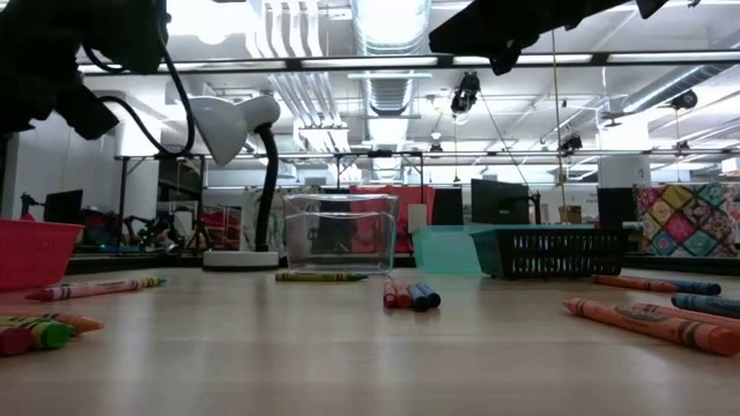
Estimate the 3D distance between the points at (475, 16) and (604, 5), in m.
0.120
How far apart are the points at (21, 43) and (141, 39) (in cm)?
9.7
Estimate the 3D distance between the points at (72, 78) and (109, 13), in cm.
8.8
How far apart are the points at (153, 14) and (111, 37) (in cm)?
4.5
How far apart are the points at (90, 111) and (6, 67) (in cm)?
9.6
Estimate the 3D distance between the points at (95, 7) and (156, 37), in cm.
4.9
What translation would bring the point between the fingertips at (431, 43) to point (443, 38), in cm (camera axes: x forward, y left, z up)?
-1.5, -0.9, -0.2
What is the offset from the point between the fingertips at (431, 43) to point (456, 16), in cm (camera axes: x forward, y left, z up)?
-2.1, -2.0, 1.6
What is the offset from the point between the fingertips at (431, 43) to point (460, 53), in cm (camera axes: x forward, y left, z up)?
1.0, -3.2, -0.6
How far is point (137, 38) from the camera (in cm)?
33.7
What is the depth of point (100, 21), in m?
0.320
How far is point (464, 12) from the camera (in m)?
0.360
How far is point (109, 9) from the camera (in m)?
0.317
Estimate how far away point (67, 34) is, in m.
0.350
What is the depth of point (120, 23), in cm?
31.9
